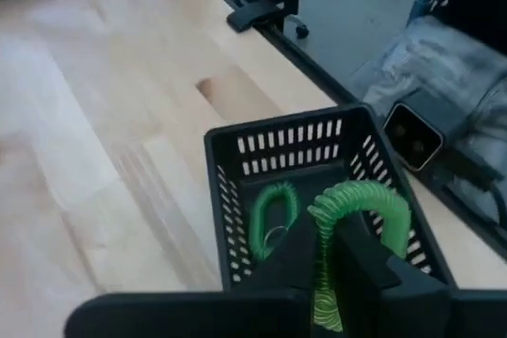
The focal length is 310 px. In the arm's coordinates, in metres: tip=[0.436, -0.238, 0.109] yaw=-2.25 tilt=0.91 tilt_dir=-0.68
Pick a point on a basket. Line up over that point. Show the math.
Basket: pixel (318, 148)
Where the gripper would land: (306, 287)
Error right in the picture ≈ 0.011 m
Error up in the picture ≈ 0.092 m
Picture right, in the arm's axes = (cos(yaw), sin(yaw)) = (cos(-2.25), sin(-2.25)) = (-0.628, -0.778)
Picture up, in the arm's axes = (-sin(yaw), cos(yaw)) = (0.778, -0.628)
Move = error right × picture right + error up × picture up = 0.011 × (-0.628, -0.778) + 0.092 × (0.778, -0.628) = (0.065, -0.066) m
New position = tip + move = (0.436, -0.238) + (0.065, -0.066) = (0.501, -0.304) m
Length of the move = √(0.065² + (-0.066)²) = 0.093 m
Lined up already (within 0.02 m)? 0.093 ≥ 0.02, so no
